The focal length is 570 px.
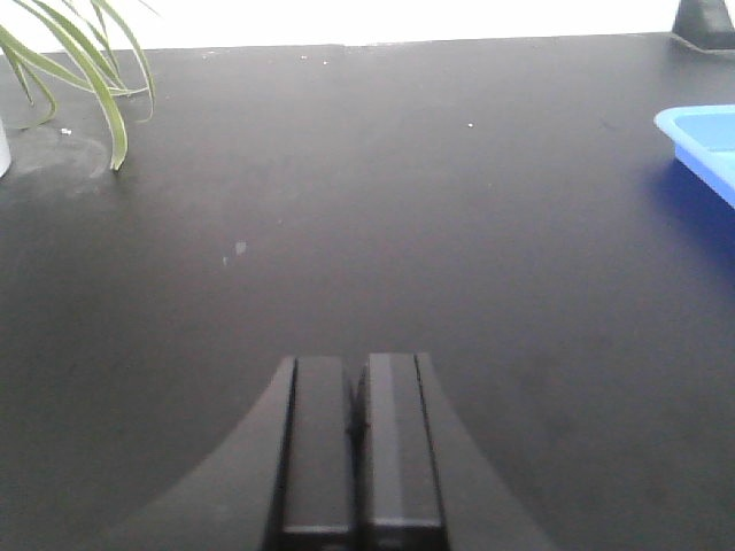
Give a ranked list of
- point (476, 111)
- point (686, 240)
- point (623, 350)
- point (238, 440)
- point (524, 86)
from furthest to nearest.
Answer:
point (524, 86) → point (476, 111) → point (686, 240) → point (623, 350) → point (238, 440)

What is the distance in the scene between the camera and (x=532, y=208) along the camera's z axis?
1.386 feet

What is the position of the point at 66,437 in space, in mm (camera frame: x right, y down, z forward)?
(-132, 86, 261)

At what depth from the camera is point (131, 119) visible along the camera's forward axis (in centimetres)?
58.5

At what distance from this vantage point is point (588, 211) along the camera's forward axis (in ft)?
1.36

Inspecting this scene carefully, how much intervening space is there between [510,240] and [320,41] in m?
0.51

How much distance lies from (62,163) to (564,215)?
425 mm

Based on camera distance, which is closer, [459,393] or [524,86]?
[459,393]

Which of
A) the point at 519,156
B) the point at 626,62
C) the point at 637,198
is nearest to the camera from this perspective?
the point at 637,198

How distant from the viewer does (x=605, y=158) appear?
0.48m

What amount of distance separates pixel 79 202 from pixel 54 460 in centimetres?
24.9

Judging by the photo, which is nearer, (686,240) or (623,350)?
(623,350)

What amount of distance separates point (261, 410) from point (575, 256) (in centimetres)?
31.9

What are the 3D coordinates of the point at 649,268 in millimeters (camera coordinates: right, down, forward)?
(186, 11, 360)

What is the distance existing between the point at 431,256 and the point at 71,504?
24.1cm

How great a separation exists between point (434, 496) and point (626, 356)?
258 mm

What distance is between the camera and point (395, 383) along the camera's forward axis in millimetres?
102

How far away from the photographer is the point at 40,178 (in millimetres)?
484

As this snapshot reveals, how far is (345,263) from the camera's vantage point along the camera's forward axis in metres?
0.37

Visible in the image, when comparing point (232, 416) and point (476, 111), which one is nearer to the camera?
point (232, 416)

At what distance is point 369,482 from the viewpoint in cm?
8.1

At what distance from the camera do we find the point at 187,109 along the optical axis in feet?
1.98

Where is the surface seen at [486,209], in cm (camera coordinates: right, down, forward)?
(9.8, -3.1, 42.3)
